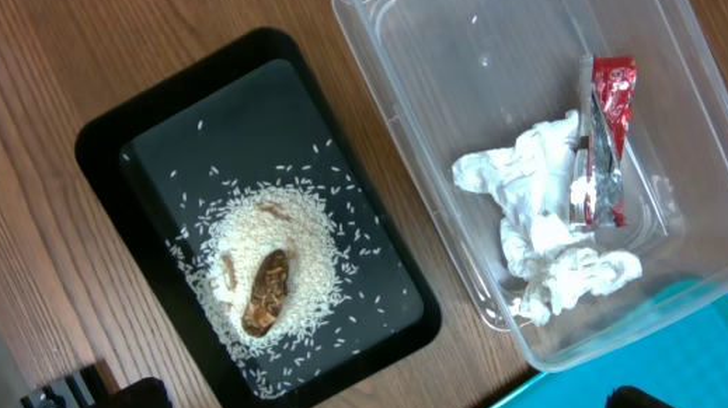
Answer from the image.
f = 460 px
- The black tray width in cm?
- The black tray measures 19.0 centimeters across.
- So how long's the black tray in cm?
- Measured along its longest side, the black tray is about 28.2 centimeters.
